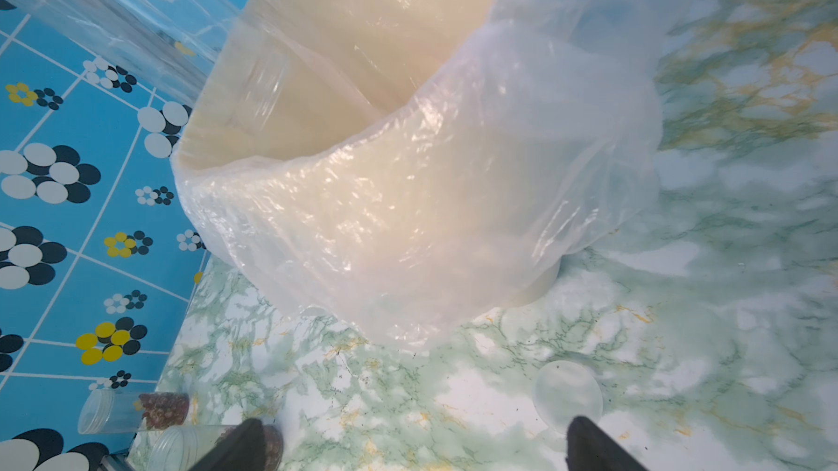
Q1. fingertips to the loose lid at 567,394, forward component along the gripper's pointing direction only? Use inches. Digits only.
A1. 5.3

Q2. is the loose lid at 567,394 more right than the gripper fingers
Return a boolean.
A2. true

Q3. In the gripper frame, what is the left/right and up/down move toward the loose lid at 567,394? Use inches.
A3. 5.5 right, then 5.3 down

